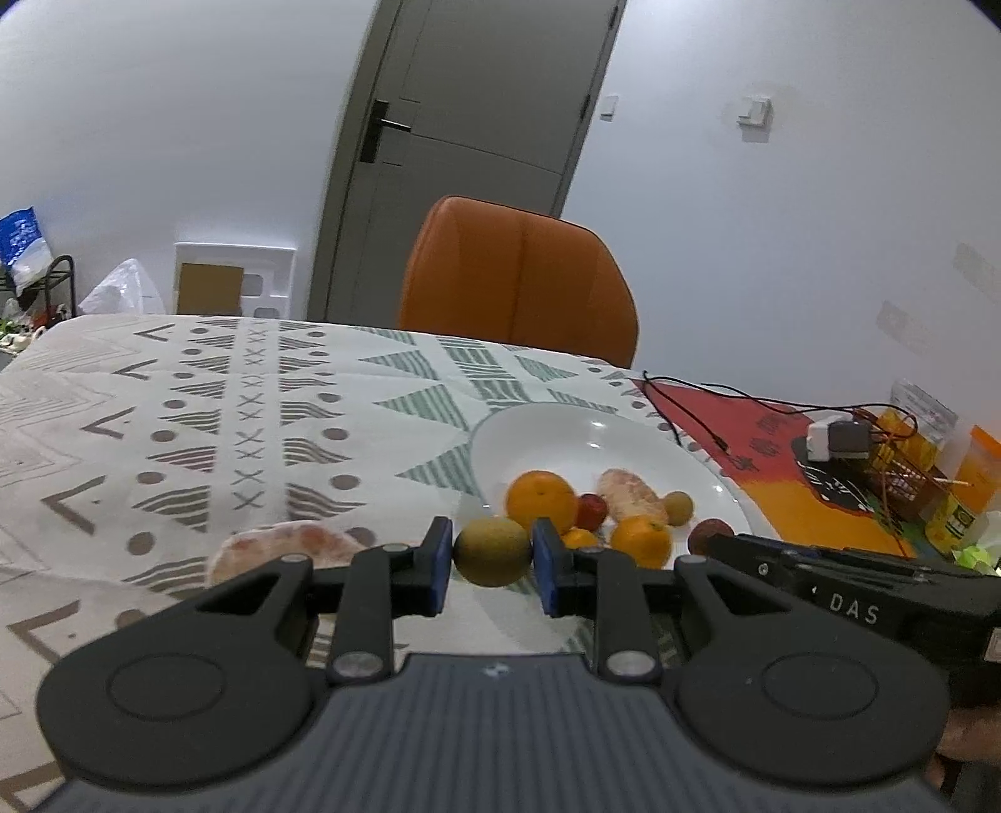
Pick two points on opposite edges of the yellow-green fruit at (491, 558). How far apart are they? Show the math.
True size ≈ 2.1 cm
Opposite edges: (491, 517), (491, 586)
Size in pixels = 586 - 517 = 69 px
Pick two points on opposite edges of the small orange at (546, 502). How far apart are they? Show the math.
True size ≈ 4.1 cm
Opposite edges: (506, 498), (576, 505)
Size in pixels = sqrt((576 - 506)^2 + (505 - 498)^2) = 70 px
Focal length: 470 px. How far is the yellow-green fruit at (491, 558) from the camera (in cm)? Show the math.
Depth = focal length * true size / size in pixels = 470 * 2.1 / 69 = 14.3 cm
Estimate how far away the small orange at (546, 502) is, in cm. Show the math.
Depth = focal length * true size / size in pixels = 470 * 4.1 / 70 = 27.5 cm
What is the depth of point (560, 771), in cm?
4.0
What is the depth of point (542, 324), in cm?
84.7
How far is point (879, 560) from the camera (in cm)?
16.3
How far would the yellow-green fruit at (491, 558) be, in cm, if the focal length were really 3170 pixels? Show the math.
Depth = focal length * true size / size in pixels = 3170 * 2.1 / 69 = 96.5 cm
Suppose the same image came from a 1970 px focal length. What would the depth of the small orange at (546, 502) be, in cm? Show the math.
Depth = focal length * true size / size in pixels = 1970 * 4.1 / 70 = 115.4 cm
